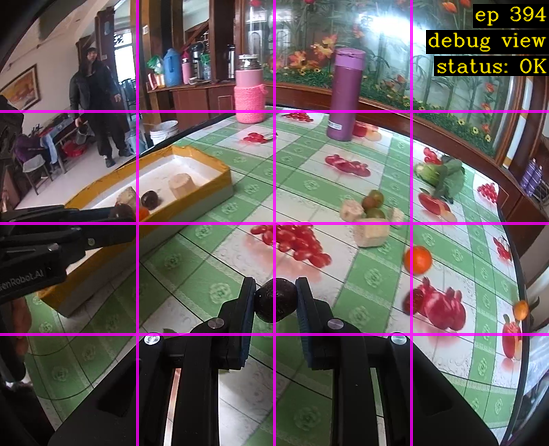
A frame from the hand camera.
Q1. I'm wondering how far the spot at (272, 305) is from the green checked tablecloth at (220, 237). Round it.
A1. 14 cm

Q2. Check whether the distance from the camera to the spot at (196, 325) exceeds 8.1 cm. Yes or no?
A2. yes

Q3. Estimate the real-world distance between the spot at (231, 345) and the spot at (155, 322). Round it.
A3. 14 cm

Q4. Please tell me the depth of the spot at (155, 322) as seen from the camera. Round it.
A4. 16 cm

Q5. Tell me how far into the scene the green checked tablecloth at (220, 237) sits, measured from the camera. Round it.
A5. 23 cm

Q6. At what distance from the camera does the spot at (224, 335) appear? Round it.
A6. 7 cm

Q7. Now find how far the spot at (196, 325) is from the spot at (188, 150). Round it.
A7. 27 cm

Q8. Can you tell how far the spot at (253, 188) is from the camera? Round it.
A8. 30 cm

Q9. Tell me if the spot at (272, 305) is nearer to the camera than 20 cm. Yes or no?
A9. yes

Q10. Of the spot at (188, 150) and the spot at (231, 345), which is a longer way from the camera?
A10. the spot at (188, 150)

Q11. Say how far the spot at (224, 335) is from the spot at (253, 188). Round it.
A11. 25 cm

